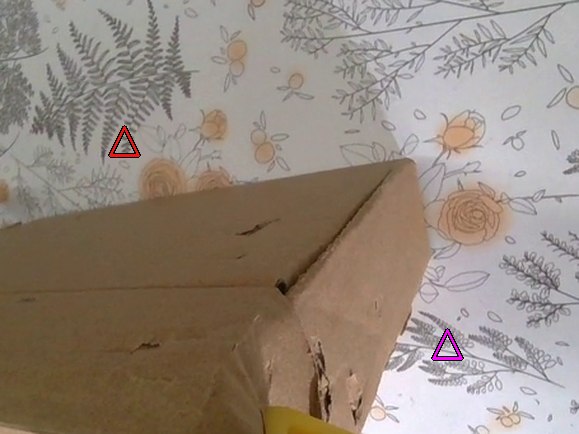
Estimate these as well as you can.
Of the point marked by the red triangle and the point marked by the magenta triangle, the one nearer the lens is the point marked by the magenta triangle.
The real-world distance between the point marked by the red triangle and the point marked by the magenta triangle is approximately 0.24 m.
